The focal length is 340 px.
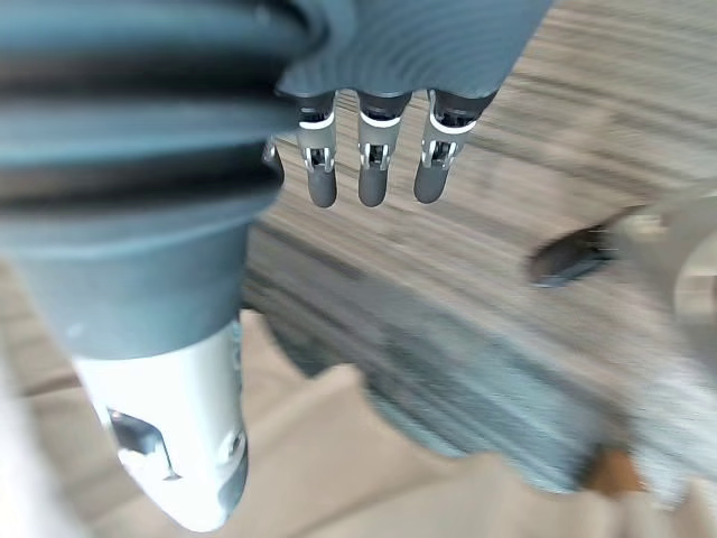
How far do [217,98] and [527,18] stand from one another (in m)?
0.06

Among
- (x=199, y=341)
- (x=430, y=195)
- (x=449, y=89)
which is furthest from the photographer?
(x=430, y=195)

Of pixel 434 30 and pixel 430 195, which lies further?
pixel 430 195

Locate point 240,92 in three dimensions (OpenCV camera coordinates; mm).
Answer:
(-15, -27, 47)

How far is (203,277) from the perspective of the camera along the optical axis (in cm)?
5.5

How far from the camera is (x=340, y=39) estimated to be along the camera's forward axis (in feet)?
0.18

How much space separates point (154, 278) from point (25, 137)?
0.071 ft

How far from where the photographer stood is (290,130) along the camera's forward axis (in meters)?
0.06

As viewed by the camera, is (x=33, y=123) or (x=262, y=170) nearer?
(x=33, y=123)

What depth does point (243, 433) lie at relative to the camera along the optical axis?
0.08m

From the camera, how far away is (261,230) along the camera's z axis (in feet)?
2.84

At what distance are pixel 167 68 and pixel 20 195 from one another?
0.02 meters

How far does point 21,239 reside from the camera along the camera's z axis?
1.66 inches

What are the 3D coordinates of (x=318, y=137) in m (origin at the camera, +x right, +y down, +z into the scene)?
(-0.013, -0.062, 0.144)

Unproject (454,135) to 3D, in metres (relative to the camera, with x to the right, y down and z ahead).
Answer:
(0.041, -0.058, 0.133)

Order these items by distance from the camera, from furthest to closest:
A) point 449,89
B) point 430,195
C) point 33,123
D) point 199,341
point 430,195
point 449,89
point 199,341
point 33,123

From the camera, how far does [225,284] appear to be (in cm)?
5.9

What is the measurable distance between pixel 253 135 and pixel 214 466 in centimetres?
6.9

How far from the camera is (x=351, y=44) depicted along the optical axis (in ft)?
0.19

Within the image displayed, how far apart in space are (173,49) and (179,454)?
6.9cm

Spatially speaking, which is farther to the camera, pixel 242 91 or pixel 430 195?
pixel 430 195

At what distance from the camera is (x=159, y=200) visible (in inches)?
1.85
